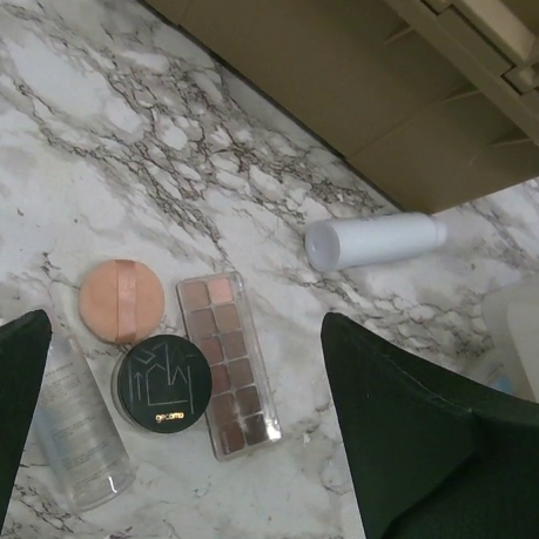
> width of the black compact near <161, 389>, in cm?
Around 6.5 cm, I'd say.
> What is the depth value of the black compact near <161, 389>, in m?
Maybe 0.292 m.
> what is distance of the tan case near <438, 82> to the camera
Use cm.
Its depth is about 33.5 cm.
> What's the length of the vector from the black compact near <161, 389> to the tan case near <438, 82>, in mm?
Close to 295 mm.
